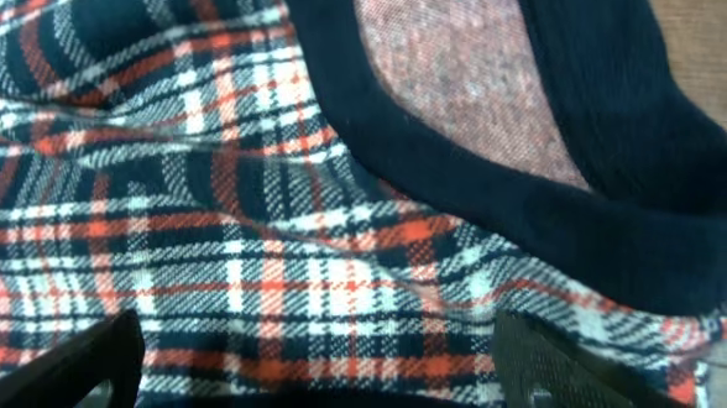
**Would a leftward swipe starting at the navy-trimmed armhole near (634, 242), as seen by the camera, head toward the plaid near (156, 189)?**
Yes.

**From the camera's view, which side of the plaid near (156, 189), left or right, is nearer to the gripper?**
Right.

